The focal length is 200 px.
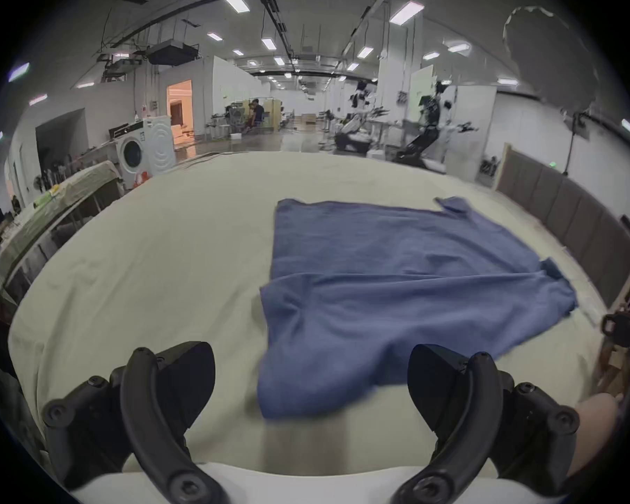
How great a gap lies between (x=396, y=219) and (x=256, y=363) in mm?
332

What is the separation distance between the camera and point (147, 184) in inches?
20.22

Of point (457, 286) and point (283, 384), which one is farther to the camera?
point (457, 286)

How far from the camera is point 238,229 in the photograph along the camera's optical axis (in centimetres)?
29.2

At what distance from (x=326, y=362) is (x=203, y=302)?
134 mm

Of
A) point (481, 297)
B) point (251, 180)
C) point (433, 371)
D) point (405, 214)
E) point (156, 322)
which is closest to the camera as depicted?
point (433, 371)

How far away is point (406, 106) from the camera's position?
4.43 metres

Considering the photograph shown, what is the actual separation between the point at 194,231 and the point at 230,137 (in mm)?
6144

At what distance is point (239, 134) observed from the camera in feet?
16.05

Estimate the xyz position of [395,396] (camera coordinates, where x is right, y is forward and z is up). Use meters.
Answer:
(0.063, 0.119, -0.113)

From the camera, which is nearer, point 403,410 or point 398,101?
point 403,410

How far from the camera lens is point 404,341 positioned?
0.16 meters

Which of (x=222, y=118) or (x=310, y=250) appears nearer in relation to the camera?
(x=310, y=250)

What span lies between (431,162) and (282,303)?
2.82 metres

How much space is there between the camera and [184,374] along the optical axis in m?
0.06

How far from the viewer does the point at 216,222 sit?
30.8 cm

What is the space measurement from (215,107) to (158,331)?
7.64 m

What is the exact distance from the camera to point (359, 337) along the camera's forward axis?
16.3 cm

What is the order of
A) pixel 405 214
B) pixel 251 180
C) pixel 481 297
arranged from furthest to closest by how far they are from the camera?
1. pixel 251 180
2. pixel 405 214
3. pixel 481 297

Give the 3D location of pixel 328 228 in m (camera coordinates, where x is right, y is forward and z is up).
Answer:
(0.022, 0.309, 0.037)

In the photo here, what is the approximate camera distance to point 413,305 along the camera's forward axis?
0.19 meters

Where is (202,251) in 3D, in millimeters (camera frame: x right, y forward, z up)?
(-153, 244, 1)

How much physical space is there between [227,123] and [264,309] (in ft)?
22.73
